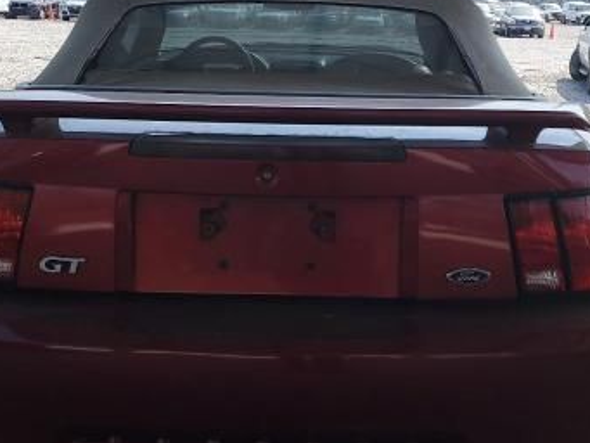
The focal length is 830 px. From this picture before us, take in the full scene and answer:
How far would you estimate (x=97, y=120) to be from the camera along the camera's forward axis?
6.02 ft

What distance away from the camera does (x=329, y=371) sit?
5.55ft

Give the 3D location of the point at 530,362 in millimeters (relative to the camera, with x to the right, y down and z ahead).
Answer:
(487, 292, 1715)

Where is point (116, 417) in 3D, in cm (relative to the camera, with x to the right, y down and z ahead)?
(-38, 41, 174)

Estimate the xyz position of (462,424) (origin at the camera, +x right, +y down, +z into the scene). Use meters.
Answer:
(0.35, 0.43, 1.75)

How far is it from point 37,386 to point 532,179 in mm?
1143

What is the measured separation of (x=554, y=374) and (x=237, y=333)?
0.67 m

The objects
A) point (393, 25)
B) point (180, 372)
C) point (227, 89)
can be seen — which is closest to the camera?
point (180, 372)

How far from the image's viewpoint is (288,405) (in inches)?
67.3

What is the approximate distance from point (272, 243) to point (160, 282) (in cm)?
26

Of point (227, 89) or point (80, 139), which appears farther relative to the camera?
point (227, 89)

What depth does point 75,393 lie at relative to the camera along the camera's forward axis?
5.66ft

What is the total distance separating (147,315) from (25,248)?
1.01ft

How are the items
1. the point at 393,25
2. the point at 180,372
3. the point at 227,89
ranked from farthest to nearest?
1. the point at 393,25
2. the point at 227,89
3. the point at 180,372

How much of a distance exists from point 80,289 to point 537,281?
3.27 feet

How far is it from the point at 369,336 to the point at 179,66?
1.59m

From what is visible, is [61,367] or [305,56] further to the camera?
[305,56]

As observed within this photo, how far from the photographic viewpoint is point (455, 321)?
176 cm

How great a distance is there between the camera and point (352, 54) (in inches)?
124

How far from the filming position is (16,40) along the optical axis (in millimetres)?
24553

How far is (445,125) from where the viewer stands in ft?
5.68

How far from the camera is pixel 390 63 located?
3.06 meters

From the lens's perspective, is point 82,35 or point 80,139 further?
point 82,35
